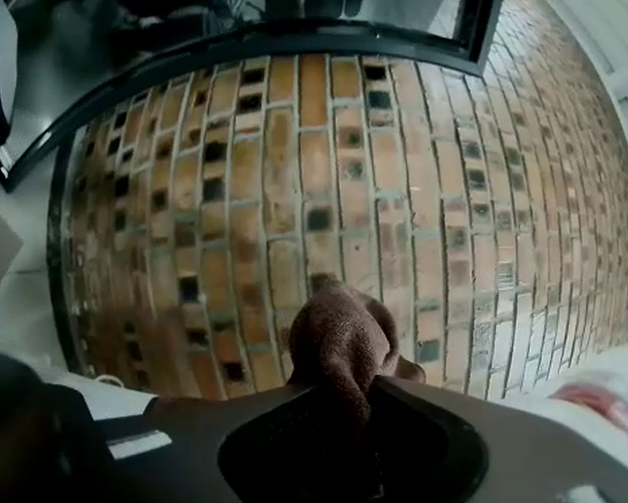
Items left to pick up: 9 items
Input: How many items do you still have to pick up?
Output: 9 items
Input: What distance is the spot @ <340, 340> from the camera at? Tell me briefly.
Output: Depth: 93 mm.
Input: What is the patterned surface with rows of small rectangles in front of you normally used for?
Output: It looks like a tiled or brick-patterned floor or wall covering, normally used to give a surface a durable, decorative finish.
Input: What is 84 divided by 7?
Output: 12
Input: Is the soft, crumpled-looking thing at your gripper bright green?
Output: No, it is dark brown rather than bright green.
Input: How far is the spot at <471, 391> from where the picture was taken? Tell me briefly.
Output: Depth: 284 mm.
Input: Camera-to-spot at <258, 161> range? Tell me briefly.
Output: That's 339 mm.
Input: Camera-wise, the spot at <376, 345> or the spot at <291, 196>, which is closer? Tell me briefly.
Output: The spot at <376, 345> is the nearer one.
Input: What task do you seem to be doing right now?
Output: Handling a soft brown item
